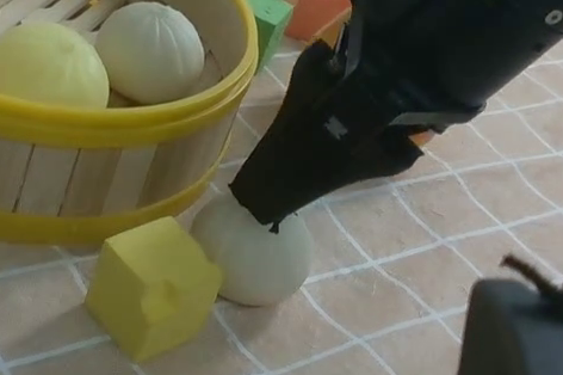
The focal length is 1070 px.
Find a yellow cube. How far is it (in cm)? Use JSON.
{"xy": [155, 281], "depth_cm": 39.1}
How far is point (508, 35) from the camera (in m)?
0.360
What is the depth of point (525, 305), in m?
0.106
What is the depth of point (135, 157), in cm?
43.2
